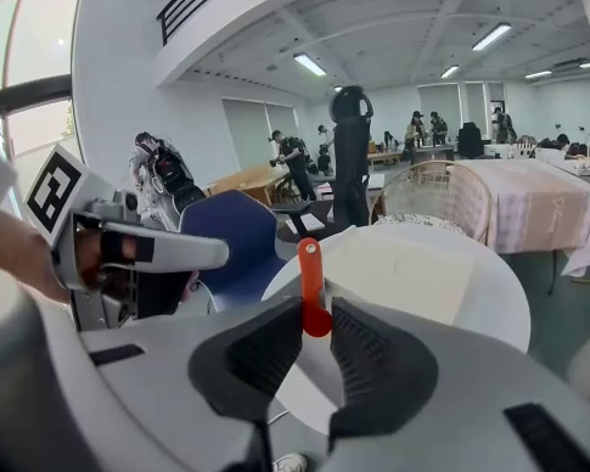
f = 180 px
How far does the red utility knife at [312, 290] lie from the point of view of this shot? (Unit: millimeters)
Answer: 108
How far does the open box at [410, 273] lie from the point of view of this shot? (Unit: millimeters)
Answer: 230
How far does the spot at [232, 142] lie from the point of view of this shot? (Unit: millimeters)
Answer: 3218
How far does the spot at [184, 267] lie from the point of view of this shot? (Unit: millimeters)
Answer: 137
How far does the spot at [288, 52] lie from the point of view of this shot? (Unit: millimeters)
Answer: 2139
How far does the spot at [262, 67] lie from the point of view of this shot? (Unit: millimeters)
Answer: 2632
